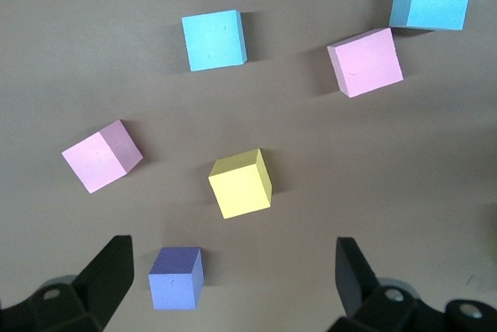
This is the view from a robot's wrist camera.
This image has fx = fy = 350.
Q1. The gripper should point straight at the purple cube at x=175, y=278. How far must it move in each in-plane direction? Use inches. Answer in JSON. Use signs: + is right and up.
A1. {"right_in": -3.9, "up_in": -6.7}

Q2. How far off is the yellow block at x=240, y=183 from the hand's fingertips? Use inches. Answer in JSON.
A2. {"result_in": 10.2}

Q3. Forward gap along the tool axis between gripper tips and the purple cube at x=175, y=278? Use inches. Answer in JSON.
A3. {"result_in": 11.4}

